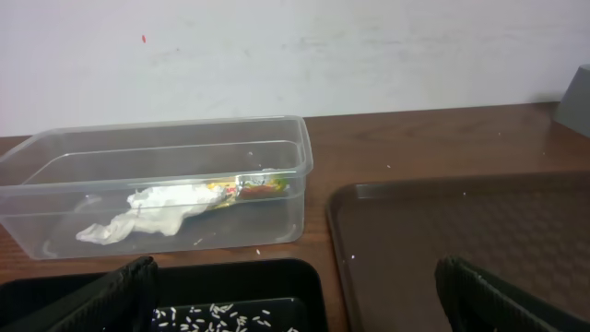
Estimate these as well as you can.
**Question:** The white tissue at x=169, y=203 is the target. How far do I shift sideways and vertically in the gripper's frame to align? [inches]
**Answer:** 4.6 in to the left / 3.1 in down.

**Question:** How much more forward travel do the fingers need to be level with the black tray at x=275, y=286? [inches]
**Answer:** Approximately 4.7 in.

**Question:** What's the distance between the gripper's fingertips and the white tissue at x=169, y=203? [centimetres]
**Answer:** Approximately 21.4 cm.

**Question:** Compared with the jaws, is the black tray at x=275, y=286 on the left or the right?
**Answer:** Left.

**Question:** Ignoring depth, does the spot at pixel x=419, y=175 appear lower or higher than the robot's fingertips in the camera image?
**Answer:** Higher.

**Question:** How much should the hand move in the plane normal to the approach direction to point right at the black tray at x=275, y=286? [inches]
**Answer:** 0.7 in to the left / 5.4 in down.

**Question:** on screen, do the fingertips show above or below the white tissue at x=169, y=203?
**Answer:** Below.

